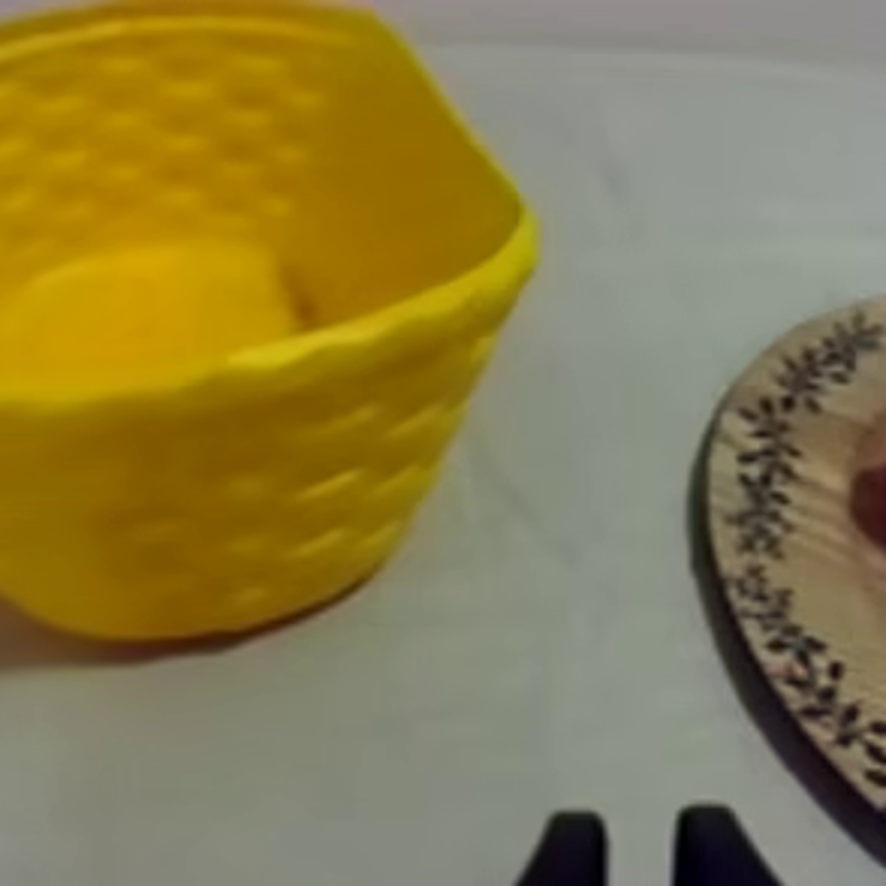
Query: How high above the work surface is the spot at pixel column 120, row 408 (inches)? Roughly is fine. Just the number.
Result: 4
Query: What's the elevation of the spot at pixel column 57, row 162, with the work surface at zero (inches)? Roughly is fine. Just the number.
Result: 2
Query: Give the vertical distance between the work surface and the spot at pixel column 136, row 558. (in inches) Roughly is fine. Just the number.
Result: 2
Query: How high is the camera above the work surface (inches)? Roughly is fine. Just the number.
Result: 11
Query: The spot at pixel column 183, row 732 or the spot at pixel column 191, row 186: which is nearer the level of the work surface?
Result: spot at pixel column 183, row 732
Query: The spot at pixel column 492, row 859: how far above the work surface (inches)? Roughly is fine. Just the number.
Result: 0
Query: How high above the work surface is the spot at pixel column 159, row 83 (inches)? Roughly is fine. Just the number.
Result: 3
